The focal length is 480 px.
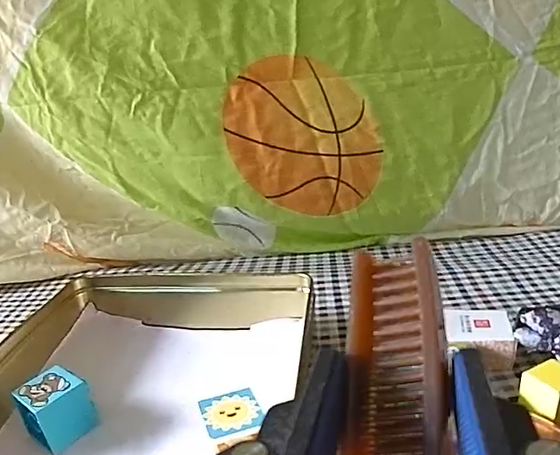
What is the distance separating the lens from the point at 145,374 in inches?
12.15

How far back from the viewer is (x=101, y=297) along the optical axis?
37.1 centimetres

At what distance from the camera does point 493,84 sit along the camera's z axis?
1.464 ft

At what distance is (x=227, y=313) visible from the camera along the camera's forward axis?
358mm

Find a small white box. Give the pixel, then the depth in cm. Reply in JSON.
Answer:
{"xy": [478, 327], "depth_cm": 28.9}

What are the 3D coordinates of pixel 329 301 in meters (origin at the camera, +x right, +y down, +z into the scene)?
(0.042, 0.063, 0.407)

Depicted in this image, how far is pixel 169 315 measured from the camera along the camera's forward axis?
1.203ft

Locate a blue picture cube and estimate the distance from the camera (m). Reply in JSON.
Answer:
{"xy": [54, 410], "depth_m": 0.233}

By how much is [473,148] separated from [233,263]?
0.924 feet

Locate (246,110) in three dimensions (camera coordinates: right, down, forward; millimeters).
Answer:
(-34, -109, 444)

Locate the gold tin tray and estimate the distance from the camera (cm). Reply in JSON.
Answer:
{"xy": [287, 291], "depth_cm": 34.3}

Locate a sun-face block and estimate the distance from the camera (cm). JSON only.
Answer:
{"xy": [230, 413], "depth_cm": 21.8}

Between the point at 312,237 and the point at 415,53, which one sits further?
the point at 312,237

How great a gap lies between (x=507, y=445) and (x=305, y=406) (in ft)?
0.14

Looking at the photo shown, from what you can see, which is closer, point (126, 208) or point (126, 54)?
point (126, 54)

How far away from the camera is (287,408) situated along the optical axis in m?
0.10

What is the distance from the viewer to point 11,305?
1.490 ft

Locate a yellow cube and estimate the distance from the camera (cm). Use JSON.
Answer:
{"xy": [554, 390], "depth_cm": 20.9}

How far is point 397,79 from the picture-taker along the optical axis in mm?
441

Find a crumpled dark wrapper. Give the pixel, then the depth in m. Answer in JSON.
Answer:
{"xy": [556, 330], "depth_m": 0.254}

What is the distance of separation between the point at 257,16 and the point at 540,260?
1.221ft

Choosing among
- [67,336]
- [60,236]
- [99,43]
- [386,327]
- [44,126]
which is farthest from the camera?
[60,236]

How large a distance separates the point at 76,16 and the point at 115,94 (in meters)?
0.09
